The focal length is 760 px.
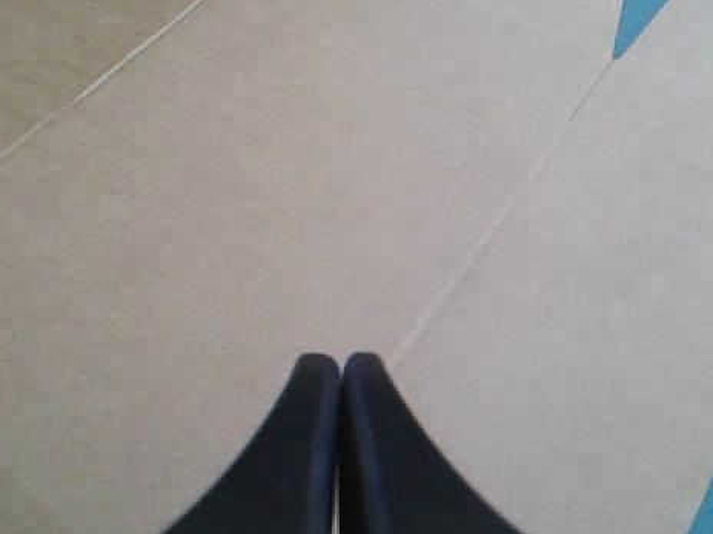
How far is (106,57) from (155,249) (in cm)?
11.1

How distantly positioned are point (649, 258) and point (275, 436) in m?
0.23

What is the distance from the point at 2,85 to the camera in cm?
33.4

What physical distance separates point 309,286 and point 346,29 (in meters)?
0.14

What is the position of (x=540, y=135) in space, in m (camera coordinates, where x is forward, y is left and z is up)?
(0.314, -0.076, 0.055)

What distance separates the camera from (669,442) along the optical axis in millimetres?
250

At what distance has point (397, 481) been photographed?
0.08 m

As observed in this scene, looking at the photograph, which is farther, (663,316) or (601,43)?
(601,43)

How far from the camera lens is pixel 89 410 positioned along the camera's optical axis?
0.26 metres

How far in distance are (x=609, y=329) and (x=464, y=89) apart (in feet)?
0.40

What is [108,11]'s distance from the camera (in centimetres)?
35.8

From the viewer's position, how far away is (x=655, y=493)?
0.24 m

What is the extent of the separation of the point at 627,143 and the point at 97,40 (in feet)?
0.79

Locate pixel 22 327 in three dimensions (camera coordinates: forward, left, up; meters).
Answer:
(0.273, 0.120, -0.022)

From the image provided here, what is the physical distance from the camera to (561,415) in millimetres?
254

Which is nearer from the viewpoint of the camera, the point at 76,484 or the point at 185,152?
the point at 76,484

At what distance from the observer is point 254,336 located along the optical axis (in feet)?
0.88

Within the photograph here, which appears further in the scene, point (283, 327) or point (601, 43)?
point (601, 43)

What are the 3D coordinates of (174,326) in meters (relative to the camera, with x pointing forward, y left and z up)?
(0.272, 0.065, -0.021)

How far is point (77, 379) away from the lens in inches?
10.33

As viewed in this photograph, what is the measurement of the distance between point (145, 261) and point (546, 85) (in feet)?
0.61
